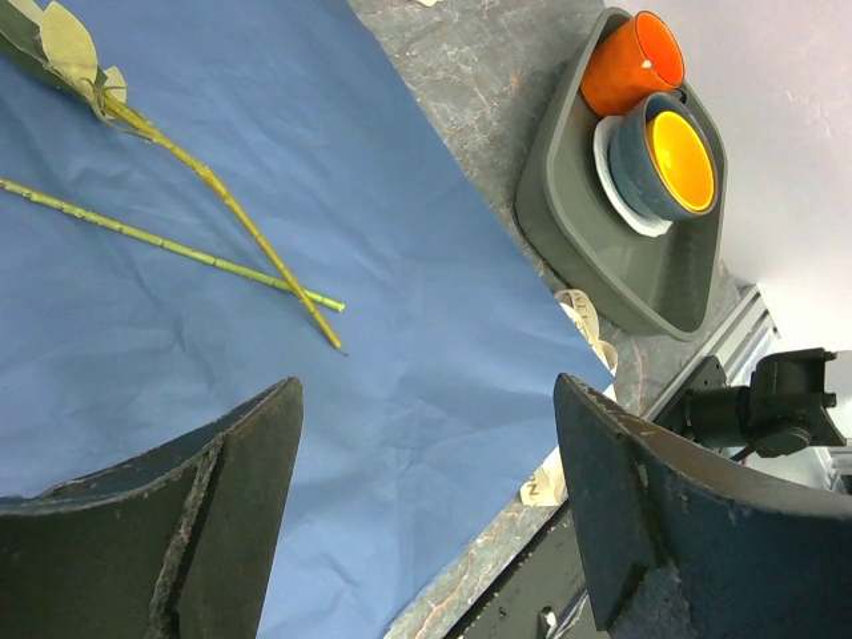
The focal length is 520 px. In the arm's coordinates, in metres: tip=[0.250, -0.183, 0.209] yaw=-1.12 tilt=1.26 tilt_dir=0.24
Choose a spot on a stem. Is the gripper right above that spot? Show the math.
Stem: at (13, 187)
Where the gripper would land: (246, 442)
Gap right in the image: about -0.133 m
Gap up in the image: about 0.119 m
Image right, in the arm's axes = (cos(yaw), sin(yaw)) = (cos(-1.12), sin(-1.12)) = (0.436, -0.900)
Image up, in the arm's axes = (-sin(yaw), cos(yaw)) = (0.900, 0.436)
Move = gap right * image right + gap up * image up = -0.133 * (0.436, -0.900) + 0.119 * (0.900, 0.436) = (0.049, 0.172) m
Goal = tip + move = (0.250, -0.183) + (0.049, 0.172) = (0.299, -0.011) m
Length of the move = sqrt(0.049^2 + 0.172^2) = 0.179 m
Lined up (within 0.02 m)? 0.179 >= 0.02, so no
